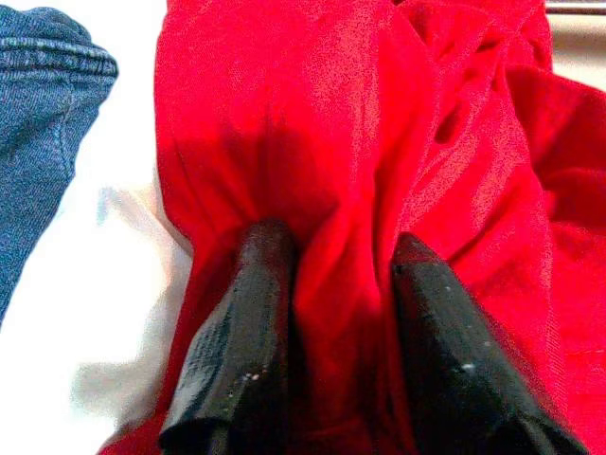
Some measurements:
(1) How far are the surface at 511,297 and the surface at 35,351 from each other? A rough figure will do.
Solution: 12cm
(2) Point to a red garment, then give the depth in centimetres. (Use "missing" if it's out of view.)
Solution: 322,113, 9cm
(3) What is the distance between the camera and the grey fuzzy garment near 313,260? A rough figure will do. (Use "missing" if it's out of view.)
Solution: missing
